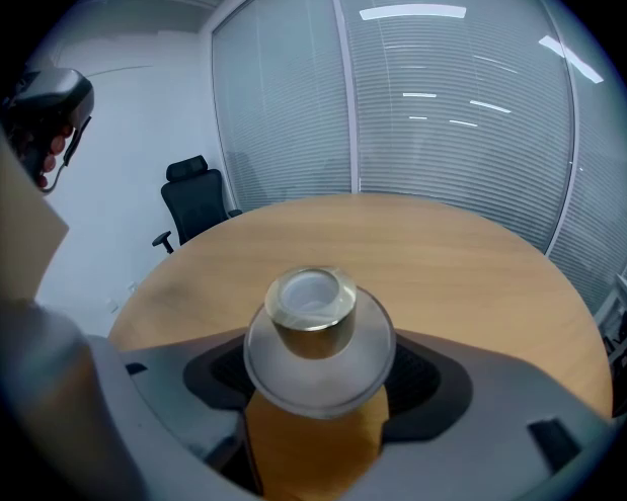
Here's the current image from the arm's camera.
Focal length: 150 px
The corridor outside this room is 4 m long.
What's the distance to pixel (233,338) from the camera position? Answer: approx. 3 inches
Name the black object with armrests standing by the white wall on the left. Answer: An office chair
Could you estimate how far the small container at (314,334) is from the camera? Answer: approx. 2 inches
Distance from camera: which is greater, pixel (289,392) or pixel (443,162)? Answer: pixel (443,162)
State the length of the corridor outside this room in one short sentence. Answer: The corridor outside this room is 4 m long.
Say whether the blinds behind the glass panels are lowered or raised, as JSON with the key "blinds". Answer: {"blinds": "lowered"}
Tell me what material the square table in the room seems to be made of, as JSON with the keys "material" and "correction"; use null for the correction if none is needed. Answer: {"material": "wood or wood-look", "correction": "The table is rounded, not square."}
